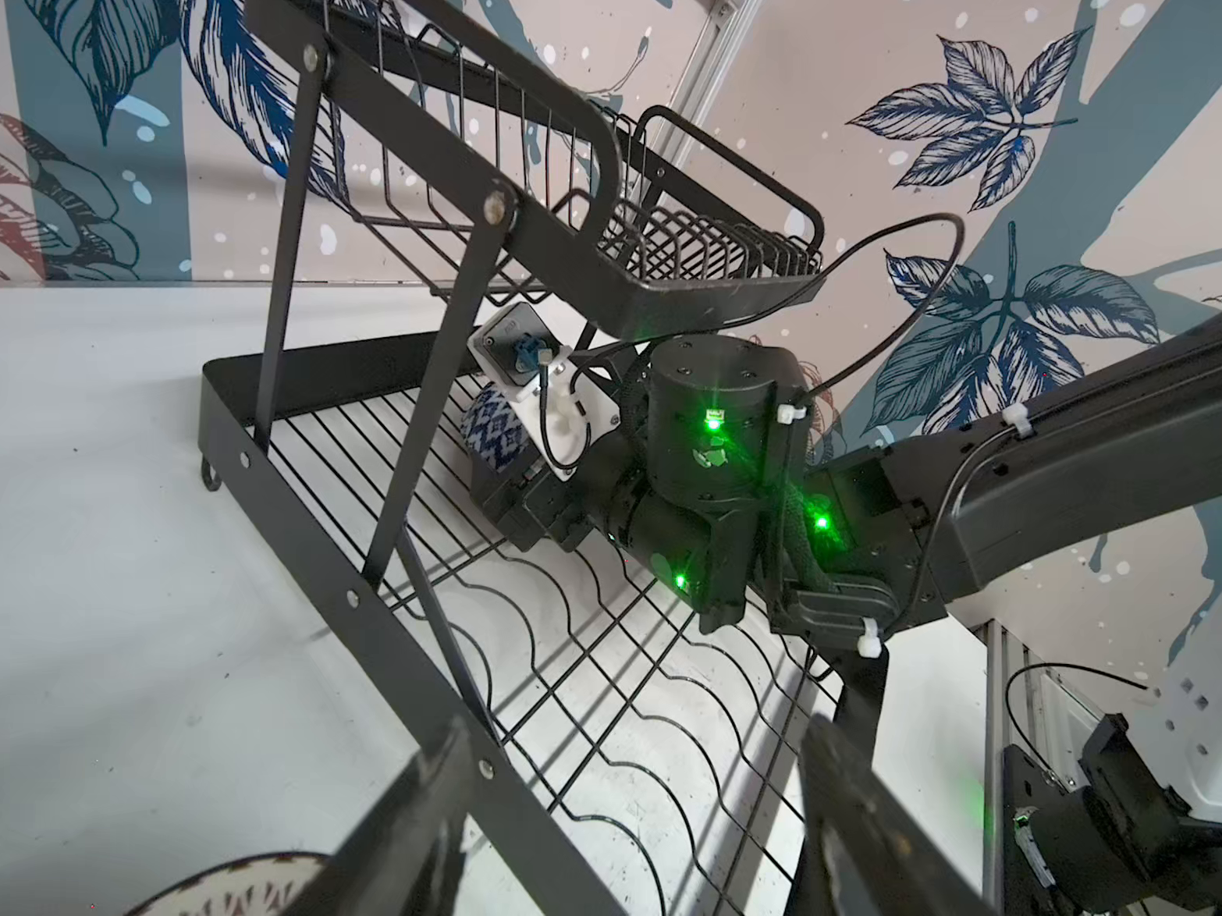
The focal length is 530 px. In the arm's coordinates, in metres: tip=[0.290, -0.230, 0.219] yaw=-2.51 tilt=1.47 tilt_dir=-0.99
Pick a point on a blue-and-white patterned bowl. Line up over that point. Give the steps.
Blue-and-white patterned bowl: pixel (493, 435)
Where the gripper would land: below the picture
Offset right in the picture ~ -0.040 m
Offset up in the picture ~ 0.276 m
Picture right, in the arm's axes = (cos(yaw), sin(yaw)) = (cos(-2.51), sin(-2.51)) = (-0.807, -0.590)
Picture up, in the arm's axes = (-sin(yaw), cos(yaw)) = (0.590, -0.807)
Move = offset right * picture right + offset up * picture up = -0.040 * (-0.807, -0.590) + 0.276 * (0.590, -0.807) = (0.195, -0.199) m
Target = tip + move = (0.290, -0.230) + (0.195, -0.199) = (0.485, -0.429) m
Length of the move = sqrt(0.195**2 + (-0.199)**2) = 0.279 m
Lined up already (within 0.02 m)? 0.279 >= 0.02, so no
